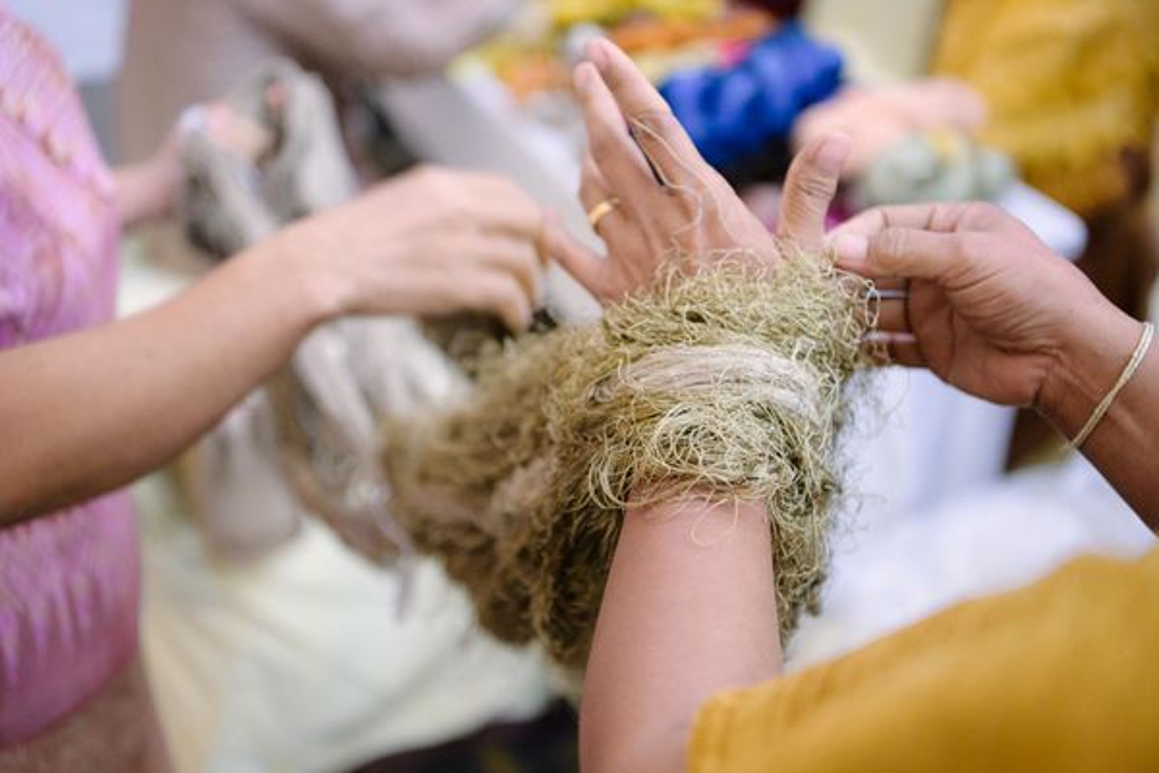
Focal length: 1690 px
1. In this picture, how far from the camera is point (694, 439) in millimeters?
705
2. distance camera the blue object in background
Report lengths in millimeters.
1414
3. Check whether the bundle of natural fiber lies at a greater depth than point (170, 8). (yes/no)
No
4. quick check: the beaded bracelet or point (91, 623) closer to cam?
beaded bracelet
5. Estimate the true distance between the beaded bracelet seen at (1117, 387) and the bundle of natural fiber seen at (636, 441). Report lengths in millimeters.
208
6. camera to point (696, 482) distance pls
Report lengths in millimeters.
697
7. Find the distance between point (694, 439) and the blue object in background seen at (754, 95). Report lengths in millimeters.
764
